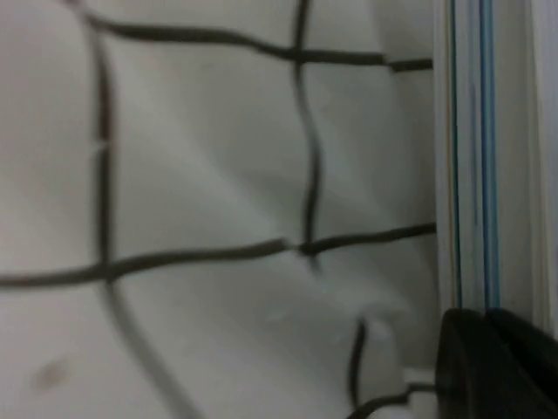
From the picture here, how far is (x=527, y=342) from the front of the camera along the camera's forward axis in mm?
94

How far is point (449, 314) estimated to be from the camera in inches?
4.31

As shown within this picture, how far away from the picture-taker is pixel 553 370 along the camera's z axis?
0.282 ft

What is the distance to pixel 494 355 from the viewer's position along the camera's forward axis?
3.53 inches

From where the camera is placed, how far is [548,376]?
86 millimetres

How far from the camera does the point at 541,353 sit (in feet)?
0.299

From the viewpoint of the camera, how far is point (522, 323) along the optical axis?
0.336 feet

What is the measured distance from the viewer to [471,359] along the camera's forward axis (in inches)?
3.55

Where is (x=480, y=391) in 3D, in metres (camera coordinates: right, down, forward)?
(0.031, 0.027, 0.081)

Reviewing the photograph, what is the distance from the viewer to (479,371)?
86 millimetres
